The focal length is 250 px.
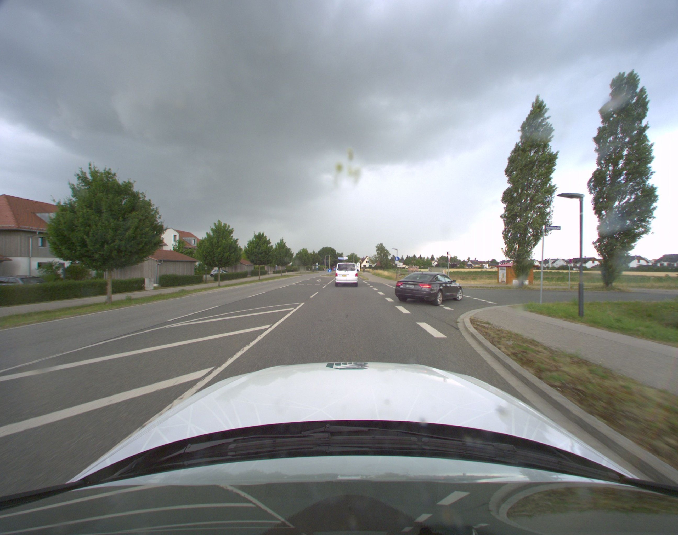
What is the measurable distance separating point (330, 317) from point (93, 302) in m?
16.1

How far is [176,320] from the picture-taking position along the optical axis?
752cm

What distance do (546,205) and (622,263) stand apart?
785 cm

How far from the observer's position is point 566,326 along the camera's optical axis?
716 cm

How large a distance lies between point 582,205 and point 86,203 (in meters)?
21.5

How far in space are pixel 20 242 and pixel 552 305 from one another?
152 ft

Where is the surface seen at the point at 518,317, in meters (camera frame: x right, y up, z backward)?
(5.72, -1.68, -8.32)

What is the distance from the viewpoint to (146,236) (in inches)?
561

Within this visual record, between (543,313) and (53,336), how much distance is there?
1442 cm

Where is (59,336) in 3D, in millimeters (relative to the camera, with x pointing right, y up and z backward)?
(-6556, -1606, -5850)

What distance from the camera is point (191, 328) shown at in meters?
6.46

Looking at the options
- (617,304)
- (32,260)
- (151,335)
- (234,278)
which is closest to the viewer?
(151,335)

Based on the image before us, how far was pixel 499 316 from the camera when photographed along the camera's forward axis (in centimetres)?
836

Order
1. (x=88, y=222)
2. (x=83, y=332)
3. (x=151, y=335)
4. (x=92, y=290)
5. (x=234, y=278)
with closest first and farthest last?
(x=151, y=335) → (x=83, y=332) → (x=88, y=222) → (x=92, y=290) → (x=234, y=278)

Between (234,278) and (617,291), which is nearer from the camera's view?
(617,291)

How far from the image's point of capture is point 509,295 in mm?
15917

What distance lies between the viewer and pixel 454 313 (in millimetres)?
8732

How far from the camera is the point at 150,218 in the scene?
1471cm

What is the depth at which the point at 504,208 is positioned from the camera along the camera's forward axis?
2217 centimetres

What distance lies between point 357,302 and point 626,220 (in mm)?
23038

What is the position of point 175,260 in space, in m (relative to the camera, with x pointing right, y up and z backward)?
(-19.18, 0.58, -28.83)

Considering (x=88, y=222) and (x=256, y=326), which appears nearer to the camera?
(x=256, y=326)
